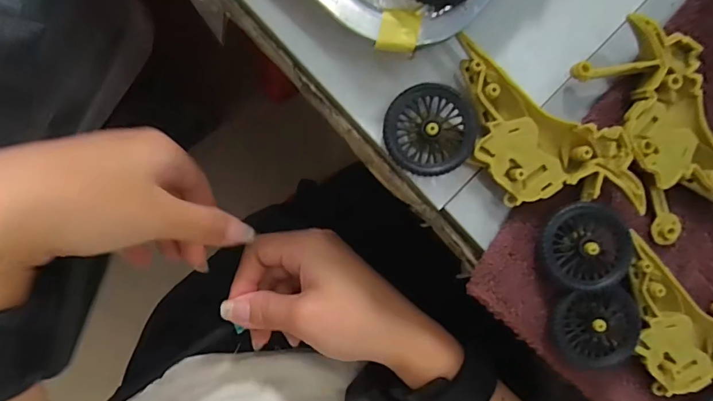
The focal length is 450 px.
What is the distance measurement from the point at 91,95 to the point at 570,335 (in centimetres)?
39.2

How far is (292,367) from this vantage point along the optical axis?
1.008 ft

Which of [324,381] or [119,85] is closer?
[324,381]

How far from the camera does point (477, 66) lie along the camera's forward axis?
0.19m

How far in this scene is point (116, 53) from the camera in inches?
14.81

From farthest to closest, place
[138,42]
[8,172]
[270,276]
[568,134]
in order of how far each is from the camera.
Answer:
[138,42] > [270,276] > [568,134] > [8,172]

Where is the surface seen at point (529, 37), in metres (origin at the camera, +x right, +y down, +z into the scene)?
(0.080, -0.075, 0.207)

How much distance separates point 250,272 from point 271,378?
8.2cm

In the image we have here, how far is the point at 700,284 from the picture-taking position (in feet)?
0.70

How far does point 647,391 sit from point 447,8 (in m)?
0.19

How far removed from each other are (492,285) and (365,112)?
0.09 meters

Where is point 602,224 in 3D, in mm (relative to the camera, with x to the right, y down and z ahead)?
(107, 11, 194)

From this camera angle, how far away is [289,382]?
30.2 centimetres

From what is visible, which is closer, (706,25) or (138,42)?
(706,25)

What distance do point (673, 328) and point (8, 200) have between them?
0.28 metres

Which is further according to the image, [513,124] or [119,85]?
[119,85]

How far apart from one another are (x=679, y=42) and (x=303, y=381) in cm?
28.2

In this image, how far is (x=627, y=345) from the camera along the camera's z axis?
19.7 cm

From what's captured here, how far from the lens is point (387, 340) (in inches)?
9.59

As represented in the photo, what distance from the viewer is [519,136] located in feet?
0.63

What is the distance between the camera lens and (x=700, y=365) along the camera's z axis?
0.20 metres

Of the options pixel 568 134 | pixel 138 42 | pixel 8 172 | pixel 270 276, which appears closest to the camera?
pixel 8 172

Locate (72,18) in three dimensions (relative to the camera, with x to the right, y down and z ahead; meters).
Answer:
(-0.190, -0.122, 0.300)
